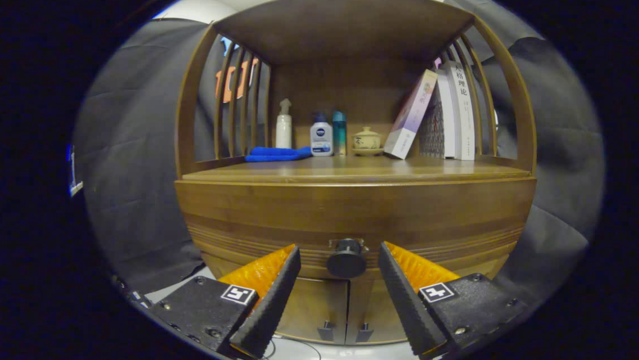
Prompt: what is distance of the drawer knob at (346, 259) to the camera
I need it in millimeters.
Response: 135 mm

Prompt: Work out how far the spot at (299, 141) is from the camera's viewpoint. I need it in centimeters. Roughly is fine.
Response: 53 cm

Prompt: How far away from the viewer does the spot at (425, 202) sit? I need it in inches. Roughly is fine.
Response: 6 in

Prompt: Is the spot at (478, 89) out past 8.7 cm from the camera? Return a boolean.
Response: true

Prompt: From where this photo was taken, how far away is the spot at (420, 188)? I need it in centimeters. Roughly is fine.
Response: 15 cm

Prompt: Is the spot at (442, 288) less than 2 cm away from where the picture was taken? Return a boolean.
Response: false

